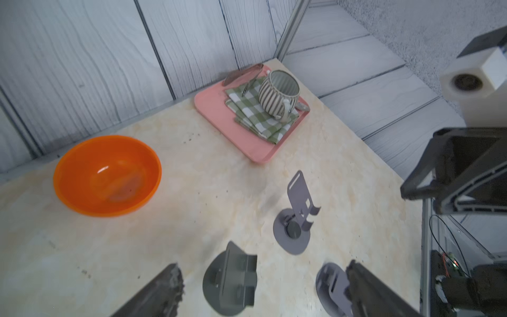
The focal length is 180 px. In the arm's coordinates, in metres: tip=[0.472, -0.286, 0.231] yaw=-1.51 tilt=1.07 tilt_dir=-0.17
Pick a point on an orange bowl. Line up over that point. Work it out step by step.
Orange bowl: at (108, 173)
Where the gripper would land: (221, 277)
Gap right in the image ~ -0.161 m
Gap up in the image ~ 0.124 m
Image right, in the arm's axes = (cos(yaw), sin(yaw)) = (cos(-1.51), sin(-1.51)) = (0.061, -0.998)
Image up, in the arm's axes = (-sin(yaw), cos(yaw)) = (0.998, 0.061)
Move = gap right * image right + gap up * image up = -0.161 * (0.061, -0.998) + 0.124 * (0.998, 0.061) = (0.114, 0.168) m
New position = tip + move = (0.472, -0.286) + (0.114, 0.168) = (0.586, -0.118) m
Length of the move = sqrt(0.114**2 + 0.168**2) = 0.203 m
Lined up before the move (within 0.02 m)? 0.203 >= 0.02, so no
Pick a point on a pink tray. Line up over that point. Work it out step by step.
Pink tray: at (257, 149)
Where the gripper would land: (221, 277)
Gap right in the image ~ 0.079 m
Gap up in the image ~ 0.242 m
Image right, in the arm's axes = (cos(yaw), sin(yaw)) = (cos(-1.51), sin(-1.51)) = (0.061, -0.998)
Image up, in the arm's axes = (-sin(yaw), cos(yaw)) = (0.998, 0.061)
Move = gap right * image right + gap up * image up = 0.079 * (0.061, -0.998) + 0.242 * (0.998, 0.061) = (0.246, -0.064) m
New position = tip + move = (0.472, -0.286) + (0.246, -0.064) = (0.718, -0.350) m
Length of the move = sqrt(0.246**2 + (-0.064)**2) = 0.254 m
Lined up before the move (within 0.02 m)? 0.254 >= 0.02, so no
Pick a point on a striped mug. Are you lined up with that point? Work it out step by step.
Striped mug: at (272, 93)
Where the gripper would land: (221, 277)
Gap right in the image ~ 0.086 m
Gap up in the image ~ 0.342 m
Image right, in the arm's axes = (cos(yaw), sin(yaw)) = (cos(-1.51), sin(-1.51)) = (0.061, -0.998)
Image up, in the arm's axes = (-sin(yaw), cos(yaw)) = (0.998, 0.061)
Move = gap right * image right + gap up * image up = 0.086 * (0.061, -0.998) + 0.342 * (0.998, 0.061) = (0.347, -0.065) m
New position = tip + move = (0.472, -0.286) + (0.347, -0.065) = (0.819, -0.351) m
Length of the move = sqrt(0.347**2 + (-0.065)**2) = 0.353 m
Lined up (within 0.02 m)? 0.353 >= 0.02, so no
